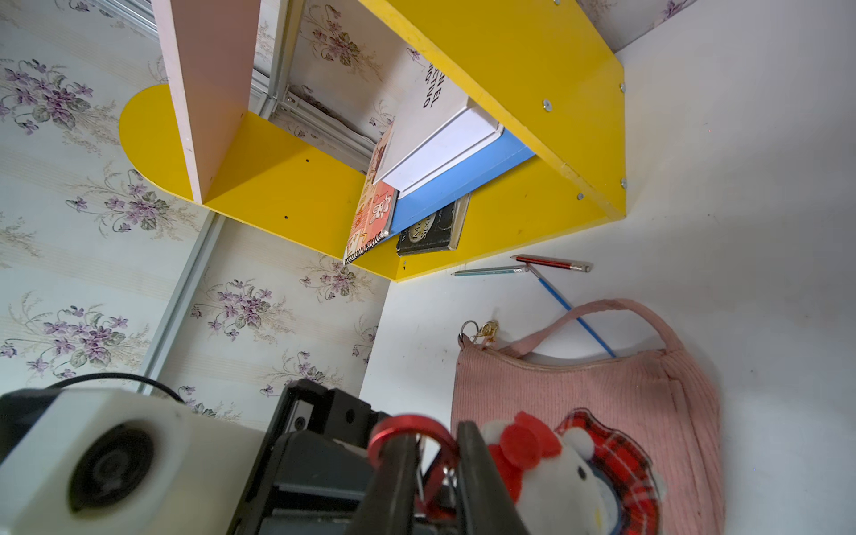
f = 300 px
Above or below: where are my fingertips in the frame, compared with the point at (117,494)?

The fingertips appear above the point at (117,494) in the frame.

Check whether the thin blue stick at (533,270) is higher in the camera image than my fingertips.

Yes.

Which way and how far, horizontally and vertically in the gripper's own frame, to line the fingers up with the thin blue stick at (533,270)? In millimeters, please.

Go 129 millimeters right and 89 millimeters down.

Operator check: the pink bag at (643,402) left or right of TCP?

From what I can see, right.

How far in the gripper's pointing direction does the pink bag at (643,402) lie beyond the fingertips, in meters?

0.089 meters forward.

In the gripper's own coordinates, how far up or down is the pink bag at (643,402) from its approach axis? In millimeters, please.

You'd move 88 millimeters down.

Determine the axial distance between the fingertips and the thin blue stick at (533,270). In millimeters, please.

280 millimeters.

